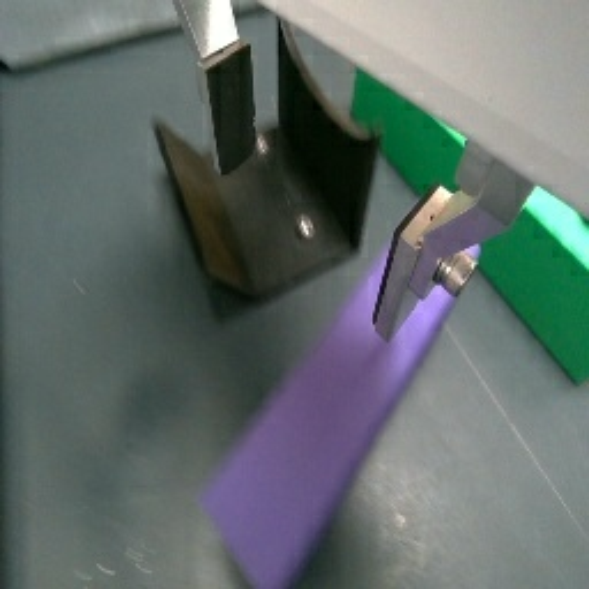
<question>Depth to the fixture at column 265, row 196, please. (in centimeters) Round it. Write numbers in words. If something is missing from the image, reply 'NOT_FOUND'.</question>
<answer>Twenty-six centimetres</answer>
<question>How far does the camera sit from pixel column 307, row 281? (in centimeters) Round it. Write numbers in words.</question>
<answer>Twenty-four centimetres</answer>
